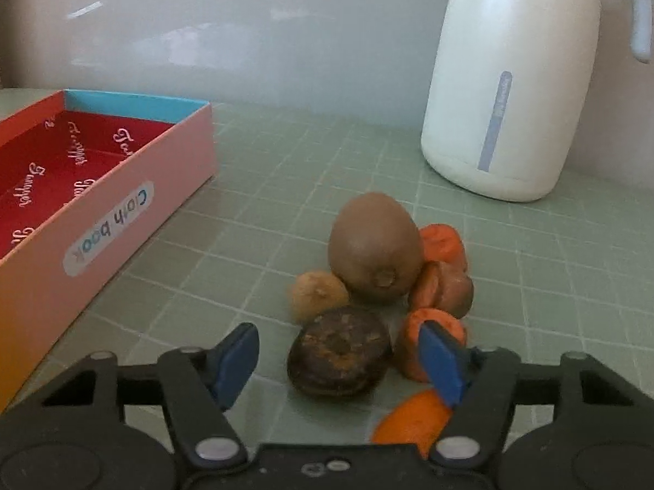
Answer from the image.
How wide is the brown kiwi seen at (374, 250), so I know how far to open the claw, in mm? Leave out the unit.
50

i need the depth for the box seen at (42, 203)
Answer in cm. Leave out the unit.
24

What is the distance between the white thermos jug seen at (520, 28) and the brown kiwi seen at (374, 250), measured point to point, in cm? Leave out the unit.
19

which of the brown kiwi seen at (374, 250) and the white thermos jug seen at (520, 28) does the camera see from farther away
white thermos jug

